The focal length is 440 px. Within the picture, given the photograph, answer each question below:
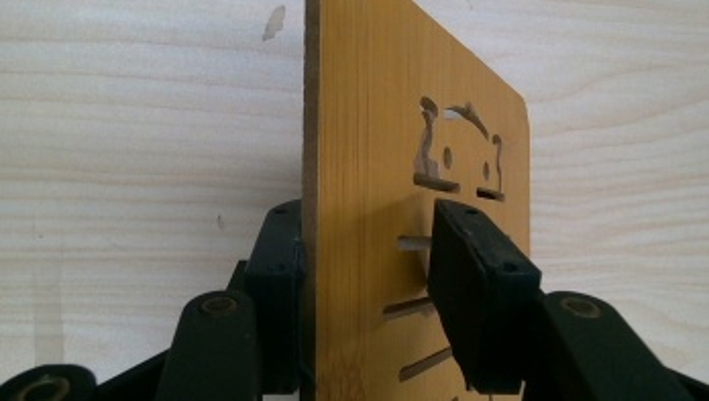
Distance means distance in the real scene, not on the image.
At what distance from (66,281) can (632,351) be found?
16.8cm

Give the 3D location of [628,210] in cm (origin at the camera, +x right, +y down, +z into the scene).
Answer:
(12.4, 0.5, 20.5)

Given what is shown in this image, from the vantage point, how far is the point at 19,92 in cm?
15.3

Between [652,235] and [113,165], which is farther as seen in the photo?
[652,235]

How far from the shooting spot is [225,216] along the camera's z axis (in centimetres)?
16.5

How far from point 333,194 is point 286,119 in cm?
10.2

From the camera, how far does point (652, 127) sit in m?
0.211

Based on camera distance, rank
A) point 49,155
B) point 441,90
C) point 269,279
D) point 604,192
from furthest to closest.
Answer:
1. point 604,192
2. point 49,155
3. point 441,90
4. point 269,279

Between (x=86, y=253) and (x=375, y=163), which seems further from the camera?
(x=86, y=253)

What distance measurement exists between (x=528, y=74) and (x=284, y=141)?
4.38 inches

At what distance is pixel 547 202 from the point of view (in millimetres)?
196

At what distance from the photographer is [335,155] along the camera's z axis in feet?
0.258

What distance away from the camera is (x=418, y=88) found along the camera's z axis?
105mm

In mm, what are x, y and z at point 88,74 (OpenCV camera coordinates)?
(-97, -46, 158)

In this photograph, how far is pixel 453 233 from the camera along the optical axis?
0.089 metres

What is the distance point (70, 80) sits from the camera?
15.7 cm

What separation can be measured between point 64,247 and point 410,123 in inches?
5.20

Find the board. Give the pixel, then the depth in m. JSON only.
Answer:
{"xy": [365, 125], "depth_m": 0.086}
